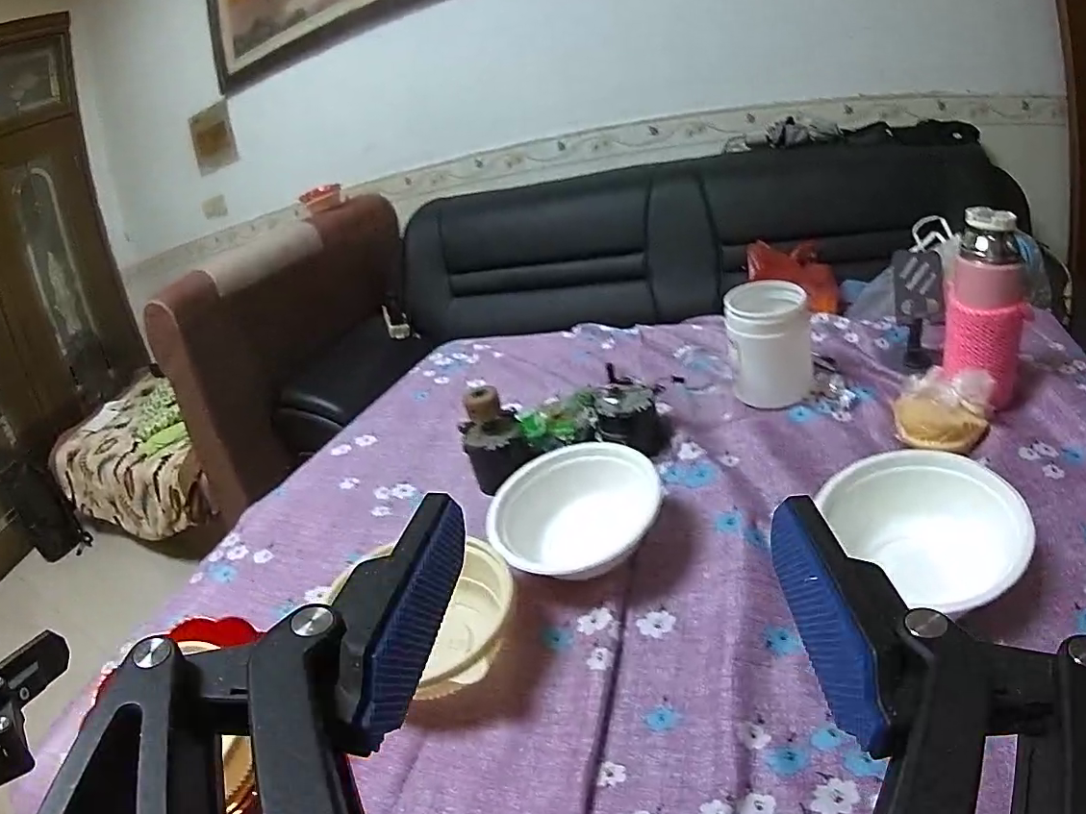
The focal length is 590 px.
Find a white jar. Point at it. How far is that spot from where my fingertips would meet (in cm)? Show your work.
Where the fingertips would meet: pixel (617, 511), depth ≈ 12.9 cm
White jar: pixel (766, 311), depth ≈ 55.6 cm
Ahead = object depth − fingertip depth = 55.6 − 12.9 = 42.7 cm
Right of the fingertips ≈ 14.6 cm
Down from the fingertips ≈ -7.2 cm
Total distance = √(ahead² + right² + down²) = √(42.7² + 14.6² + (-7.2)²) = 45.7 cm
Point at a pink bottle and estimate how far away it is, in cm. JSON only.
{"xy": [985, 294], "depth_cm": 43.7}
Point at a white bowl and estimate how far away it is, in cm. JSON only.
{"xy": [952, 536], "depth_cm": 35.2}
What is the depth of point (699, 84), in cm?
160.5
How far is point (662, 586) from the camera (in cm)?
39.2
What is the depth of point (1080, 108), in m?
1.10
